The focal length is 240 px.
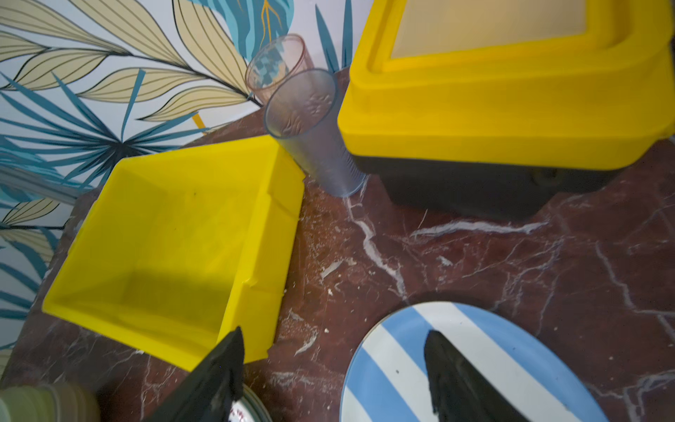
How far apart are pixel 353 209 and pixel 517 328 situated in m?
0.202

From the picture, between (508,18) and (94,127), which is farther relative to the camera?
(94,127)

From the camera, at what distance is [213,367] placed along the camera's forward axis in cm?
7.3

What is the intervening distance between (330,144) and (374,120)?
0.080 m

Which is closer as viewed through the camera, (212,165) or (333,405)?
(333,405)

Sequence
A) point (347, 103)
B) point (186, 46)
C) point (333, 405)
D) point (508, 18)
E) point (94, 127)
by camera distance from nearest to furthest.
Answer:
point (508, 18), point (347, 103), point (333, 405), point (186, 46), point (94, 127)

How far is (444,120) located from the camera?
0.143m

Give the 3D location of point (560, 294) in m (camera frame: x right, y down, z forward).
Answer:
(0.207, 0.075, 0.213)

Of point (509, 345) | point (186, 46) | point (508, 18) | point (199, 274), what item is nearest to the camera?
point (508, 18)

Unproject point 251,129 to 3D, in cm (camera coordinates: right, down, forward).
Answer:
(-16.2, -14.7, 48.4)

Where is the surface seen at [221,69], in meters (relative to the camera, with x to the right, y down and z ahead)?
(-0.212, -0.248, 0.458)

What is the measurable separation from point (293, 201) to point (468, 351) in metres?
0.248

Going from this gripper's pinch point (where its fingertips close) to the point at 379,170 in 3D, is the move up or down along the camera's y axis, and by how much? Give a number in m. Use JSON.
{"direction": "up", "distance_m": 0.079}

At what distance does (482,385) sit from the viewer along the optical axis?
6.6 centimetres

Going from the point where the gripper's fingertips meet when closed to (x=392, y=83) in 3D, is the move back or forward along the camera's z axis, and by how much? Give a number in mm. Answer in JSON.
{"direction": "forward", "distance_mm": 47}

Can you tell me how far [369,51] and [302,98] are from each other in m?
0.123

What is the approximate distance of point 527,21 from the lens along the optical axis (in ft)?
0.410

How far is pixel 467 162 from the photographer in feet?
0.513

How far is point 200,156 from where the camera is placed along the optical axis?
342 millimetres

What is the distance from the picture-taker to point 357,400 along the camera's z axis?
0.764 ft

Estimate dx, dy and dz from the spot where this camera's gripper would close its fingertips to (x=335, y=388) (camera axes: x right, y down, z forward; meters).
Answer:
(0.006, 0.132, 0.160)

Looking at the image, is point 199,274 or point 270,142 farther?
point 199,274

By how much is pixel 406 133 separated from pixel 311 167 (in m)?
0.138

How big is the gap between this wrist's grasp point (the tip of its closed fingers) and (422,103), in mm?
132

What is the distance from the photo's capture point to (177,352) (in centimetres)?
22.8

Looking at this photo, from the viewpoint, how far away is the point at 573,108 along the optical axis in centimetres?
11.5

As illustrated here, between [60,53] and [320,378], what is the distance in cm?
63.9
